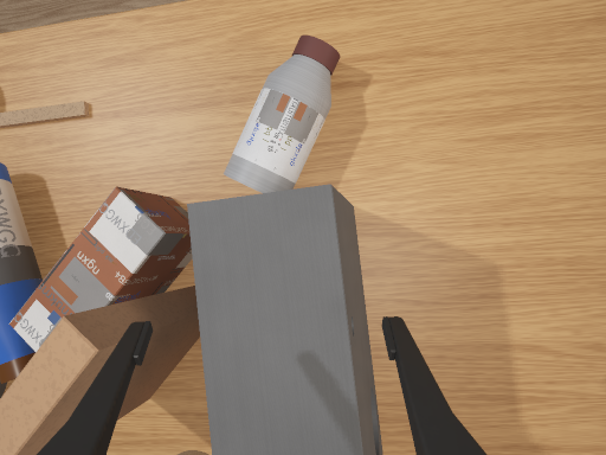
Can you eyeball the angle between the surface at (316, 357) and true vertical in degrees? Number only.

90

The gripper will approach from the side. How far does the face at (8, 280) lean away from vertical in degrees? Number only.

31

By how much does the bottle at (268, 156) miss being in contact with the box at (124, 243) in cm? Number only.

4.4

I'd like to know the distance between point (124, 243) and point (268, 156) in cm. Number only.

10.2

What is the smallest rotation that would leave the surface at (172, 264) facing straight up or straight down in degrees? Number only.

90

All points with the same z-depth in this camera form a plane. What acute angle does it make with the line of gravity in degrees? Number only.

79

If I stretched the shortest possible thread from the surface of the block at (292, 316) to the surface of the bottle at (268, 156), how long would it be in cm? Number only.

0.5

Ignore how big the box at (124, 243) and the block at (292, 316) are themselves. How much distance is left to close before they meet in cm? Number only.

4.0

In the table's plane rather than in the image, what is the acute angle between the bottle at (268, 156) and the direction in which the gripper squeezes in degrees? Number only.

63

